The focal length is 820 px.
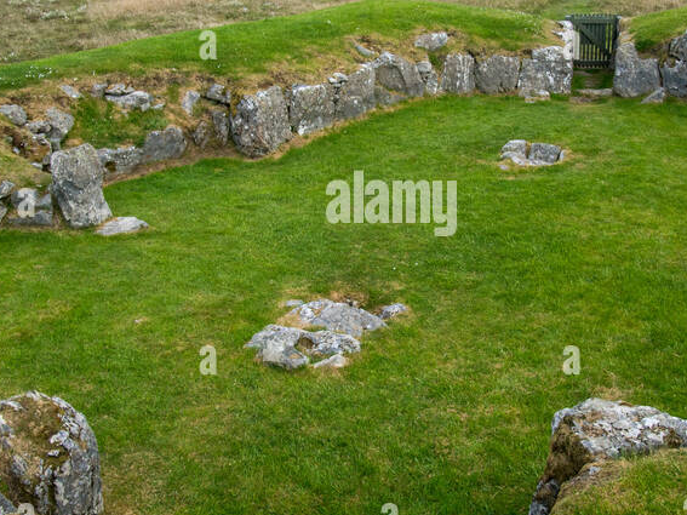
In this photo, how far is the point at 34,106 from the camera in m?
32.2

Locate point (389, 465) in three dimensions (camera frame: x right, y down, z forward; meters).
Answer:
(0.98, 4.38, 17.30)

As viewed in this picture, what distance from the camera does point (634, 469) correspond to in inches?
546

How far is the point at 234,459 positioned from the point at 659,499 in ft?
28.9

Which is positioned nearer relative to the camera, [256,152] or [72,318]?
[72,318]

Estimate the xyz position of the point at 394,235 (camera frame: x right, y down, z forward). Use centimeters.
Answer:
(172, -73, 2739)

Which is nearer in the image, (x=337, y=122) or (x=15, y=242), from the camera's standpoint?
(x=15, y=242)

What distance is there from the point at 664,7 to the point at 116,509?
2022 inches

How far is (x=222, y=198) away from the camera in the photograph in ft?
101

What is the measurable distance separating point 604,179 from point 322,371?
15502mm

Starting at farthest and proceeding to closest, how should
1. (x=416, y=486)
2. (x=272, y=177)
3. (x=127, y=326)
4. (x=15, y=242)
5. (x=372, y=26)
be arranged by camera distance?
(x=372, y=26) > (x=272, y=177) > (x=15, y=242) > (x=127, y=326) > (x=416, y=486)

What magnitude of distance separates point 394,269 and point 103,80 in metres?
16.4

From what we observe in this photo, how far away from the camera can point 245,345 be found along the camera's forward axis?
2143 cm

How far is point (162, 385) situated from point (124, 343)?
2293 millimetres

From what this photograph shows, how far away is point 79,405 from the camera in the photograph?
769 inches

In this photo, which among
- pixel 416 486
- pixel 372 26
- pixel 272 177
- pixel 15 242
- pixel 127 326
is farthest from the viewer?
pixel 372 26

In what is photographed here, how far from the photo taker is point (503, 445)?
17.6m

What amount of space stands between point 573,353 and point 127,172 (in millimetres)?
19760

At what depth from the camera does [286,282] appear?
24497 millimetres

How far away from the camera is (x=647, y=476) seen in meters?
13.6

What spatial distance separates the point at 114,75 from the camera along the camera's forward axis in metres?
34.6

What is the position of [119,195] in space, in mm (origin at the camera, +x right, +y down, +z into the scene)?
(-8240, -2283, 31031)
